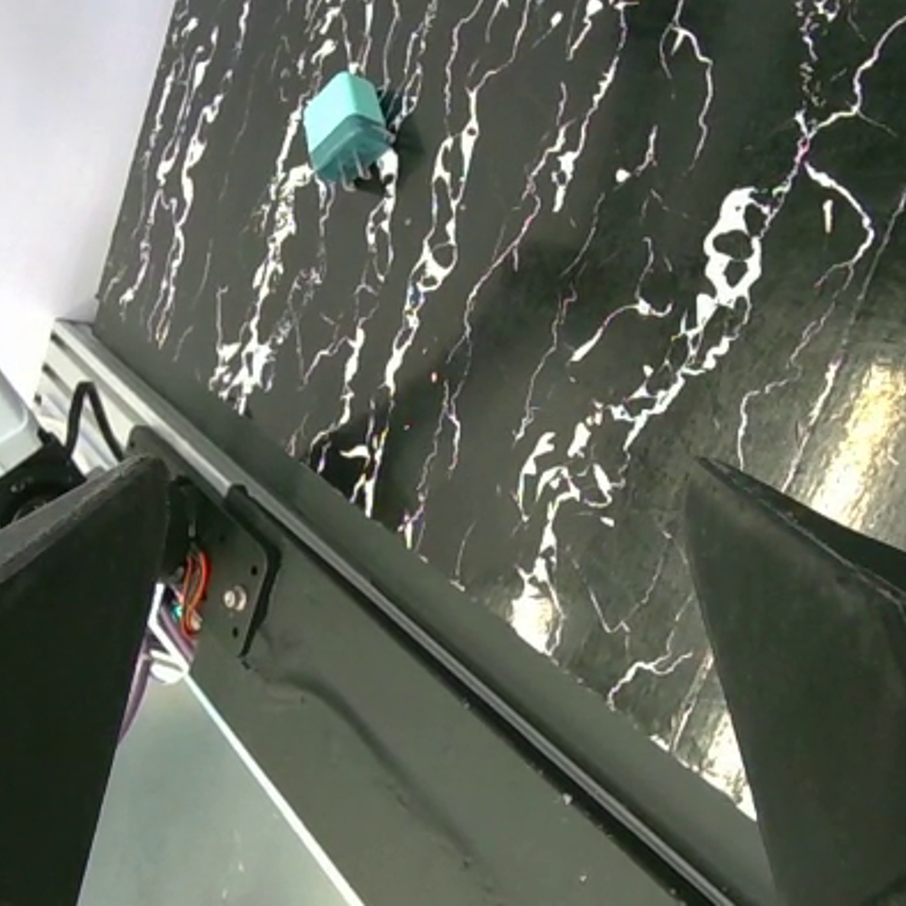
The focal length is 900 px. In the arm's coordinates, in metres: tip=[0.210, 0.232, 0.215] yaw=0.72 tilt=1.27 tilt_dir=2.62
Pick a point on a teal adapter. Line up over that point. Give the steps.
Teal adapter: at (346, 127)
Where the gripper would land: (888, 529)
Error right in the image ≈ -0.234 m
Error up in the image ≈ 0.223 m
Image right, in the arm's axes = (cos(yaw), sin(yaw)) = (cos(0.72), sin(0.72)) = (0.752, 0.659)
Image up, in the arm's axes = (-sin(yaw), cos(yaw)) = (-0.659, 0.752)
Move = error right × image right + error up × image up = -0.234 × (0.752, 0.659) + 0.223 × (-0.659, 0.752) = (-0.323, 0.013) m
New position = tip + move = (0.210, 0.232) + (-0.323, 0.013) = (-0.113, 0.245) m
Distance to move = √((-0.323)² + 0.013²) = 0.323 m
Already lined up (within 0.02 m)? 0.323 ≥ 0.02, so no
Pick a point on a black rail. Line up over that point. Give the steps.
Black rail: at (447, 651)
Where the gripper would land: (888, 529)
Error right in the image ≈ -0.208 m
Error up in the image ≈ -0.043 m
Image right, in the arm's axes = (cos(yaw), sin(yaw)) = (cos(0.72), sin(0.72)) = (0.752, 0.659)
Image up, in the arm's axes = (-sin(yaw), cos(yaw)) = (-0.659, 0.752)
Move = error right × image right + error up × image up = -0.208 × (0.752, 0.659) + (-0.043) × (-0.659, 0.752) = (-0.128, -0.169) m
New position = tip + move = (0.210, 0.232) + (-0.128, -0.169) = (0.082, 0.063) m
Distance to move = √((-0.128)² + (-0.169)²) = 0.212 m
Already lined up (within 0.02 m)? 0.212 ≥ 0.02, so no
